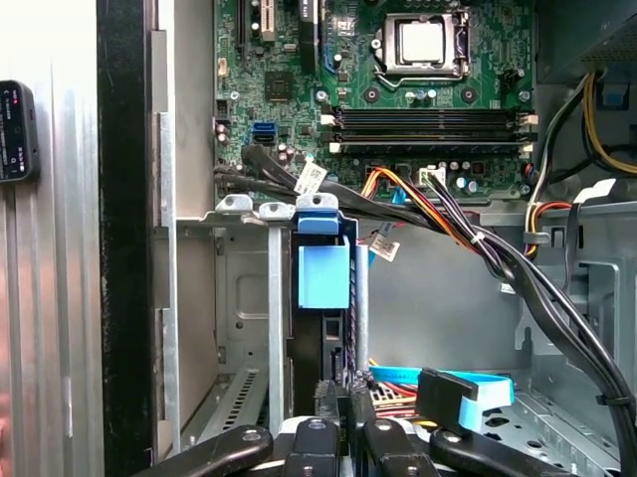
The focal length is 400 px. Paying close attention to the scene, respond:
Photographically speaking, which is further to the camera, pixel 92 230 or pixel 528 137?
pixel 92 230

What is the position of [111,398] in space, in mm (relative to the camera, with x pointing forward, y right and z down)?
(146, -77, 59)

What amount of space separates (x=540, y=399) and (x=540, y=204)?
14.5cm

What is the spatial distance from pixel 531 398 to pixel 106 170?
0.316 meters

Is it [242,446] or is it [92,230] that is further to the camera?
[92,230]

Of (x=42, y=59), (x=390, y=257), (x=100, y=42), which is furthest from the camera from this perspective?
(x=42, y=59)

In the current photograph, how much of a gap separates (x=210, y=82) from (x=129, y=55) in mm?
158

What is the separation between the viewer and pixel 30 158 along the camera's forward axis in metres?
0.305

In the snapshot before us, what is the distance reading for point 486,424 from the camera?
10.14 inches

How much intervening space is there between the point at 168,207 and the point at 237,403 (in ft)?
0.485

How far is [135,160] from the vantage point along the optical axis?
0.474 feet

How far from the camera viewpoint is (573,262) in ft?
0.792

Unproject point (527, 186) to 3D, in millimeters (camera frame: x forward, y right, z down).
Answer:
(302, 161, -44)

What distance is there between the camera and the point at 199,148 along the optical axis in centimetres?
26.3

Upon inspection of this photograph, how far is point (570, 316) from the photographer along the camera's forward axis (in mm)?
216

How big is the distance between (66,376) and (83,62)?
0.258 meters

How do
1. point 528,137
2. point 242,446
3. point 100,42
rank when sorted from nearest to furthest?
point 242,446 < point 100,42 < point 528,137

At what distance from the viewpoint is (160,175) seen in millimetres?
151

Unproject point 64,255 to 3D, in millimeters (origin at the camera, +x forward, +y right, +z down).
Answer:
(319, -208, 11)

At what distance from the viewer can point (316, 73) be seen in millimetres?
275

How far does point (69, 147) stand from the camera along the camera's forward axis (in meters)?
0.317

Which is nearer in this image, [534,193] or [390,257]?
[390,257]

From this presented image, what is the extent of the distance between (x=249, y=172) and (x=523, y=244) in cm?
22.1
